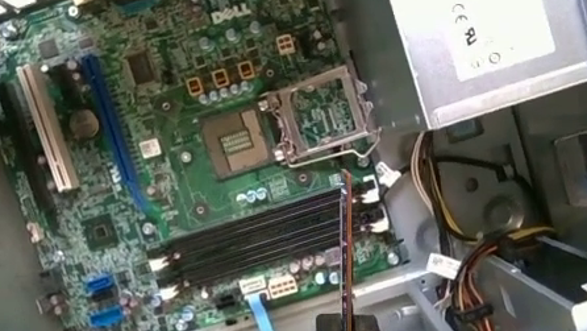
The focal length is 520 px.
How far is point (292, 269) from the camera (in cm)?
35.6
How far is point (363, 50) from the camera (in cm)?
31.2
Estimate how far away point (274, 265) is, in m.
0.36
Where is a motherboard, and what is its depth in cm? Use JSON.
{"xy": [179, 129], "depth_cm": 35.7}
